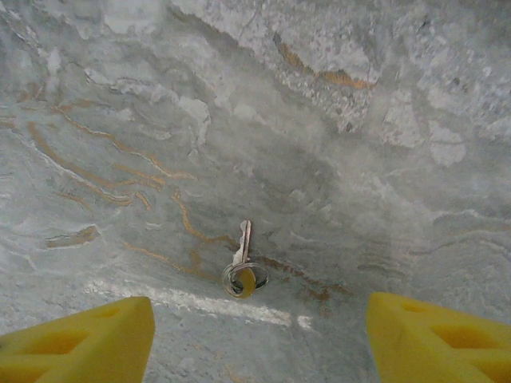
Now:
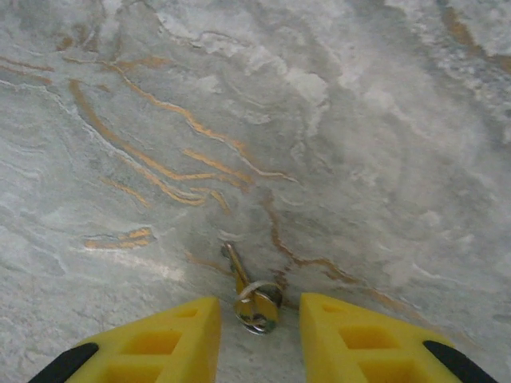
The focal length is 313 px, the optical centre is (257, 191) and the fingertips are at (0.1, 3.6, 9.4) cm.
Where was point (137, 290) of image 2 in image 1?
[89, 277]
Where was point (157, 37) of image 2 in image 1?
[86, 86]
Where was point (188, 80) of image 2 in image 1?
[110, 113]
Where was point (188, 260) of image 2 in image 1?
[125, 248]
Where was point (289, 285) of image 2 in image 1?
[201, 259]
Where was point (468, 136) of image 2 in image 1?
[313, 131]
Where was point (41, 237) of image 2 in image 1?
[14, 243]
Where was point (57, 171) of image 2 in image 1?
[23, 191]
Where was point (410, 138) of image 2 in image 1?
[272, 137]
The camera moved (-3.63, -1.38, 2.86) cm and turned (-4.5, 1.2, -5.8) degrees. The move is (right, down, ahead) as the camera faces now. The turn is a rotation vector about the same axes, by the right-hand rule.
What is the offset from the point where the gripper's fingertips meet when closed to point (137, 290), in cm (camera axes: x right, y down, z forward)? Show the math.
Same point in image 1: (89, 277)
Lens distortion: small
With the camera's turn undone = (89, 277) rotated by (4.5, -1.2, 5.8) degrees = (77, 234)
Parallax in x = 77 - 137 = -60 px
Pixels from centre = 77 - 257 = -180 px
Depth = (focal length * move right - pixels from centre * move ahead) / parallax = (313 * (-3.63) - (-180) * 2.86) / (-60) = (-1136.19 - (-514.8)) / (-60) = -621.39 / (-60) = 10.4 cm
Right of the camera = (x - centre x) * depth / focal length = (137 - 257) * 10.4 / 313 = -4.0 cm
Down from the camera = (y - centre y) * depth / focal length = (290 - 191) * 10.4 / 313 = 3.3 cm
Offset = (right, down, depth) - fingertips = (-4.0, 3.3, 10.4) - (0.1, 3.6, 9.4) = (-4.1, -0.3, 1.0) cm
If I closed now, would that point be between the fingertips? maybe
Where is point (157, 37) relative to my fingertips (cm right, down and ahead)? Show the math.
Same point in image 1: (86, 86)
Lens distortion: small
With the camera's turn undone = (86, 86) rotated by (4.5, -1.2, 5.8) degrees = (85, 38)
Parallax in x = 85 - 157 = -72 px
Pixels from centre = 85 - 257 = -172 px
Depth = (focal length * move right - pixels from centre * move ahead) / parallax = (313 * (-3.63) - (-172) * 2.86) / (-72) = (-1136.19 - (-491.92)) / (-72) = -644.27 / (-72) = 8.9 cm
Right of the camera = (x - centre x) * depth / focal length = (157 - 257) * 8.9 / 313 = -2.8 cm
Down from the camera = (y - centre y) * depth / focal length = (37 - 191) * 8.9 / 313 = -4.4 cm
Offset = (right, down, depth) - fingertips = (-2.8, -4.4, 8.9) - (0.1, 3.6, 9.4) = (-2.9, -8.0, -0.5) cm
If I closed now, would that point be between the fingertips? no
